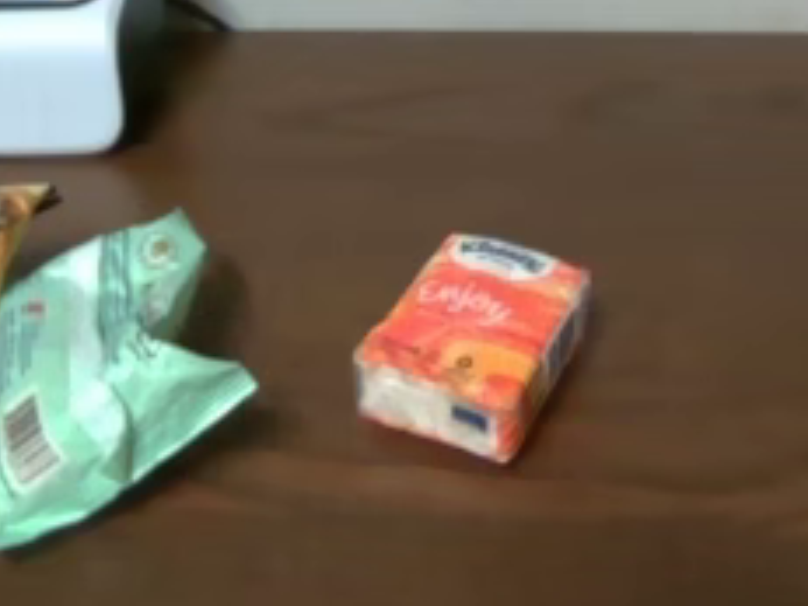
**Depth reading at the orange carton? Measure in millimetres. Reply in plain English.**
The orange carton lies at roughly 330 millimetres from the camera.

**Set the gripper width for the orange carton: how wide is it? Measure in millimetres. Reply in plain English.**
The span of the orange carton from edge to edge is 55 millimetres.

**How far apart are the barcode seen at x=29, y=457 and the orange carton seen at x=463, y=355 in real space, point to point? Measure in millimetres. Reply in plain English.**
The distance of the barcode seen at x=29, y=457 from the orange carton seen at x=463, y=355 is about 123 millimetres.

